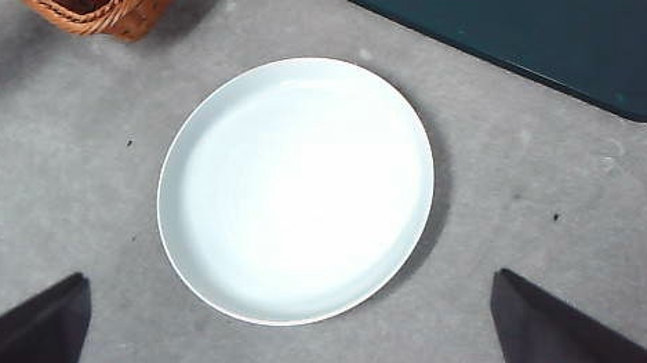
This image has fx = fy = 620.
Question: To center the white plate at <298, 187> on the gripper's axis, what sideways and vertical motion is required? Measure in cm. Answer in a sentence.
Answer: It's 0.5 cm to the right and 10.7 cm down.

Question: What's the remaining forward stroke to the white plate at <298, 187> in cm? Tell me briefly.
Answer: 27.3 cm or so.

